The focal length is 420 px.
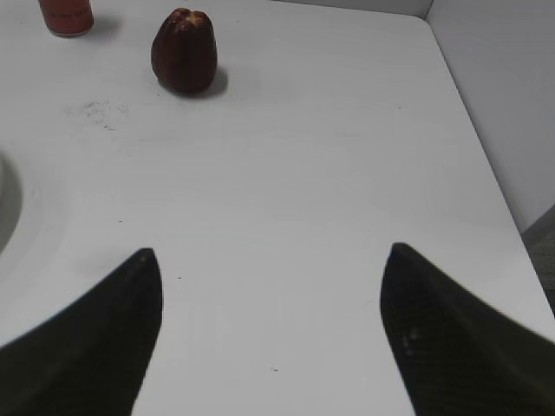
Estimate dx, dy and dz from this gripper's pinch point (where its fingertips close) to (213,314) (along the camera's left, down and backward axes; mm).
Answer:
(50, 69, -209)

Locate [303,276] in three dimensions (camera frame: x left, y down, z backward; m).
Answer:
(-0.020, 0.071, -0.359)

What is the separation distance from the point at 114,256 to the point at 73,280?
35 mm

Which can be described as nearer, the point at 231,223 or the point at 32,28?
the point at 231,223

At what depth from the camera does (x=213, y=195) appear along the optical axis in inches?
15.74

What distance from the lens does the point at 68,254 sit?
348mm

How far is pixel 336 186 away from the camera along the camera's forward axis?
0.42 meters

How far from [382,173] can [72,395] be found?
1.311 ft

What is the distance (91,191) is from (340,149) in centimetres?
24.9

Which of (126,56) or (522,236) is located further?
(126,56)

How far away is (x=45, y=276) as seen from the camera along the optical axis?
334 millimetres

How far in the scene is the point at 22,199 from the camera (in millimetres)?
374

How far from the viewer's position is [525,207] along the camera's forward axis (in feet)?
1.37

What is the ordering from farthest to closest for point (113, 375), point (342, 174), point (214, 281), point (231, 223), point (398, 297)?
point (342, 174) → point (231, 223) → point (214, 281) → point (398, 297) → point (113, 375)

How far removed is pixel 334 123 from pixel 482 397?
42.4 cm

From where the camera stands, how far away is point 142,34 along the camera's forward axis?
541 mm

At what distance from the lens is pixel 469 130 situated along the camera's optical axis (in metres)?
0.50

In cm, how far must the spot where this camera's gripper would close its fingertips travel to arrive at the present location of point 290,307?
22.9

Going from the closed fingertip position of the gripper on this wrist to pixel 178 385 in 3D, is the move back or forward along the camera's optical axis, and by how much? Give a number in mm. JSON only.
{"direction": "forward", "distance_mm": 176}

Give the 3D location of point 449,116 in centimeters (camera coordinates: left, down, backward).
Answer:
(-20.3, -9.0, -51.0)

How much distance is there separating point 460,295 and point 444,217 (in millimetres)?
344

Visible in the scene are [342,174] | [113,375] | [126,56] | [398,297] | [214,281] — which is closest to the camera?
[113,375]

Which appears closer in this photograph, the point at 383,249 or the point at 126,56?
the point at 383,249

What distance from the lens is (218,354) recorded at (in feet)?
1.02

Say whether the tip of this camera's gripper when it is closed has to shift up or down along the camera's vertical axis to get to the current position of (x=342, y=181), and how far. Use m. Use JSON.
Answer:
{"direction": "up", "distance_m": 0.036}

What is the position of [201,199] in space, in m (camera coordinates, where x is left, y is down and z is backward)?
(0.072, 0.007, -0.395)

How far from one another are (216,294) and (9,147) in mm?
249
